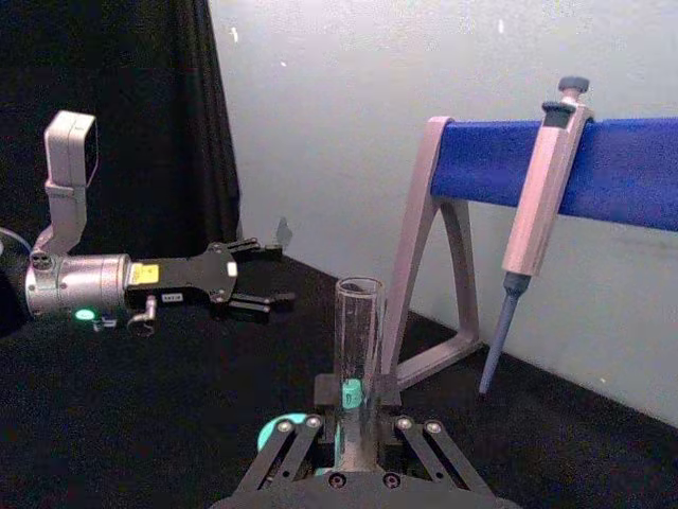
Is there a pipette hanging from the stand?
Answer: Yes, there is.
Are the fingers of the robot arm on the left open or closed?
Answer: The fingers are open, with a gap between them.
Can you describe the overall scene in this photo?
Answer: A gripper in the foreground holds a clear glass tube over a black surface, with a robot arm reaching in from the left. On the right, a pipette hangs on a stand with a blue crossbar. Behind them are a pale wall and a dark curtain.
Let me know how far beyond the test tube near (359, 329) pixel (333, 66) sits along the viewing direction. I need it in centimeters.
Answer: 52.0cm.
